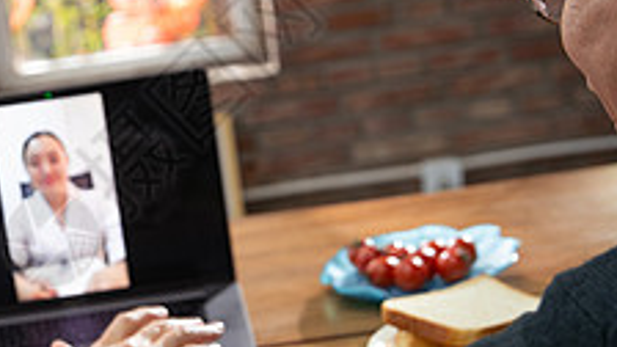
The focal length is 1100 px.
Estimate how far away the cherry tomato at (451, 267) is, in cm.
153.3
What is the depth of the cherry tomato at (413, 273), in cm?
150.3
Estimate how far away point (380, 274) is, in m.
1.514
